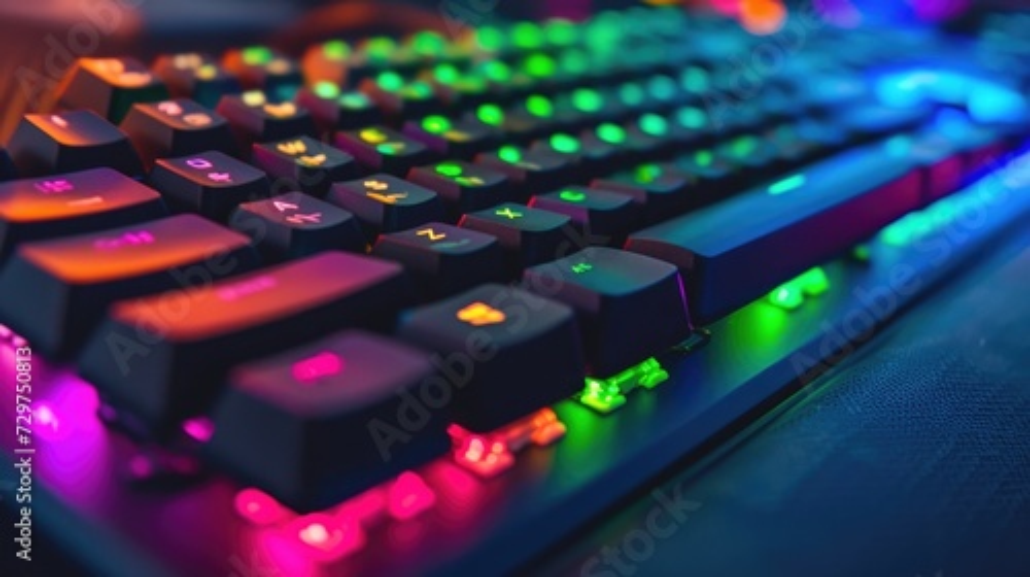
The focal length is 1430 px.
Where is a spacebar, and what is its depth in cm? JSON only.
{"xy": [781, 227], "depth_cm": 28.5}
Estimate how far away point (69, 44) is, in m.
0.299
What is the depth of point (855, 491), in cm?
23.1
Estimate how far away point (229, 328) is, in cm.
21.1
